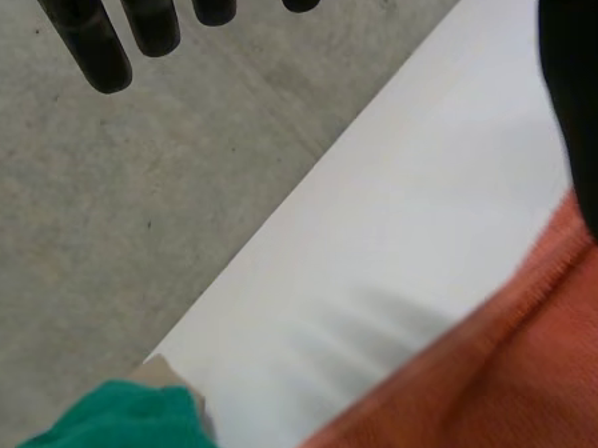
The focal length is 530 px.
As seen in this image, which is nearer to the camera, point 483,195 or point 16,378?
point 483,195

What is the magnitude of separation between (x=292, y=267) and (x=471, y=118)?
20.0cm

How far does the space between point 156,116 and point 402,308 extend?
39.5cm

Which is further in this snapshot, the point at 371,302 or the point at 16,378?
the point at 16,378

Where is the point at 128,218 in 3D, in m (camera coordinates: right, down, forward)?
(-0.190, -0.007, 0.592)

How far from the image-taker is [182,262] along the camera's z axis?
61.9 cm

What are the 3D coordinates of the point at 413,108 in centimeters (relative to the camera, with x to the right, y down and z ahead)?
(12.8, -13.0, 58.2)

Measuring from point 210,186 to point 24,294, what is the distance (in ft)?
0.749

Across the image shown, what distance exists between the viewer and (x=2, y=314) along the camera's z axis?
557 millimetres

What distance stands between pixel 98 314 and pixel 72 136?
197 mm

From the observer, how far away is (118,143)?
579 mm

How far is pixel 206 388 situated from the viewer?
0.418 metres

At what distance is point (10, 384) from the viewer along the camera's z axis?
56.7cm

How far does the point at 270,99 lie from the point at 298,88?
0.040m

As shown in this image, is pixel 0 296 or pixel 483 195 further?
pixel 0 296

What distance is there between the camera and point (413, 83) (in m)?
0.635

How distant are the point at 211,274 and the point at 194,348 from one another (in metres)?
0.130

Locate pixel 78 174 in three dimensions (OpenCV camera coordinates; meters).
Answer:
(-0.237, -0.054, 0.567)

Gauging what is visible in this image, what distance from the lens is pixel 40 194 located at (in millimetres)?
557

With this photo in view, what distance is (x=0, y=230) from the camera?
0.547 m

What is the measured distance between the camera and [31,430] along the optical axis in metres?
0.581
